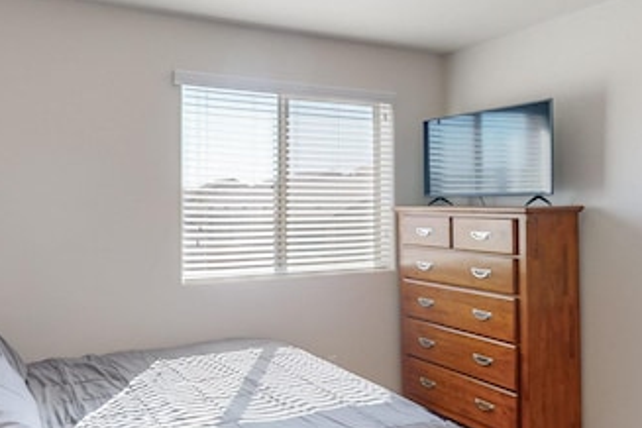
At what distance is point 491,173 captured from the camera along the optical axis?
352 centimetres

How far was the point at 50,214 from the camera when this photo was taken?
9.72ft

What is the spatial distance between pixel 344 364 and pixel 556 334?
1.32 m

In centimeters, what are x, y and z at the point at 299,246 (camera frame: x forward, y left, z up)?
(375, 15, -21)

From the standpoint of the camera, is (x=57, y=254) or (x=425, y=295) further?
(x=425, y=295)

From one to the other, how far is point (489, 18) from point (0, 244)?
2968mm

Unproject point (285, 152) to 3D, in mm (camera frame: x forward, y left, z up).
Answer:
(3695, 231, 397)

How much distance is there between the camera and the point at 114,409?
7.33ft

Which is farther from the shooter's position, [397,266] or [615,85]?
[397,266]

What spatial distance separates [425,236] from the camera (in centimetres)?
369

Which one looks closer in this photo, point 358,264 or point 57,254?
point 57,254

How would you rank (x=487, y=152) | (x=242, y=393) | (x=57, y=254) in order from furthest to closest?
(x=487, y=152) > (x=57, y=254) > (x=242, y=393)

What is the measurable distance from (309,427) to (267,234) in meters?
1.73

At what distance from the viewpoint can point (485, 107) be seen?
12.8ft

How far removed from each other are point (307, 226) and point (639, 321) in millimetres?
1930

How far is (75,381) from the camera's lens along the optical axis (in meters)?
2.57

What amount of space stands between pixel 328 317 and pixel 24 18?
2.44m

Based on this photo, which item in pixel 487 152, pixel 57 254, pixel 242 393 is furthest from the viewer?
pixel 487 152

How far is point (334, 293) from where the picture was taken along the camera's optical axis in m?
3.79

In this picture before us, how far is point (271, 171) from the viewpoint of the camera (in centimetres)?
366

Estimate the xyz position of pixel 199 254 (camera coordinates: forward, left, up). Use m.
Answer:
(3.40, 0.72, -0.24)

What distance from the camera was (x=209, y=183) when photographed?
343 centimetres

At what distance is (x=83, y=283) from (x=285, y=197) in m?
1.32
